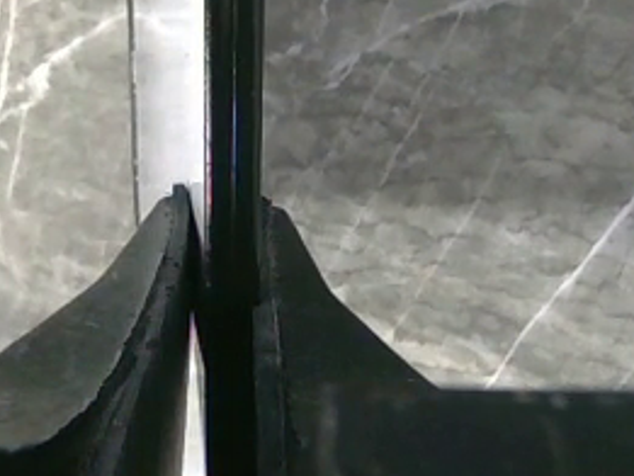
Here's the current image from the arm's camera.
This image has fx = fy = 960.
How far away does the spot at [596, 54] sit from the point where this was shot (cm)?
29.7 centimeters

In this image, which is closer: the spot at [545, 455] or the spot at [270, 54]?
the spot at [545, 455]

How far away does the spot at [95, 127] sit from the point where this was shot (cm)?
44.8 centimeters

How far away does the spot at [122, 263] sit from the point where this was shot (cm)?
11.5 centimeters

